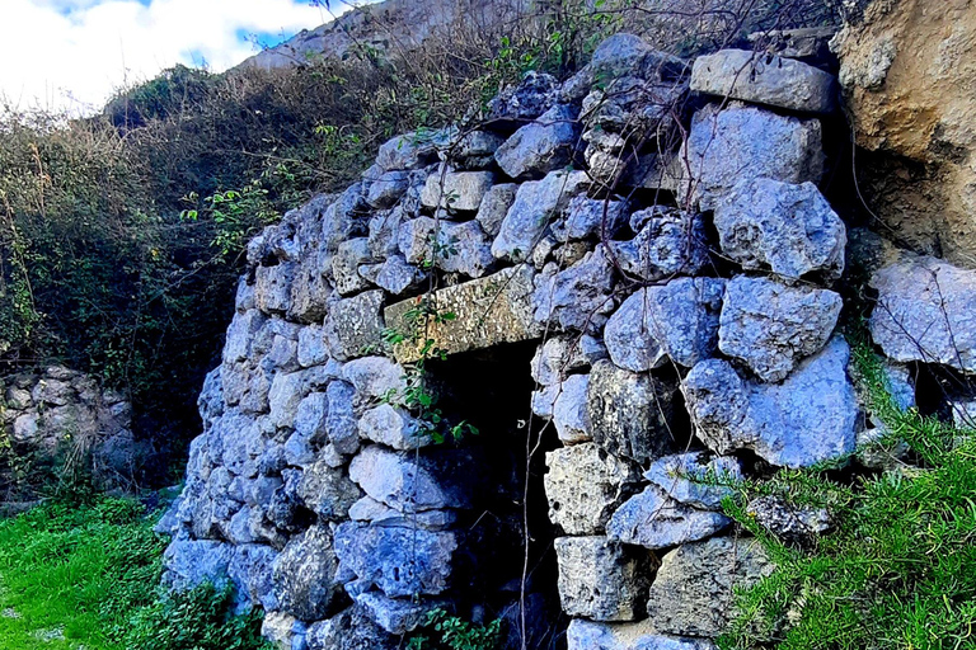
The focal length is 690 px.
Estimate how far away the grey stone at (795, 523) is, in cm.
154.4
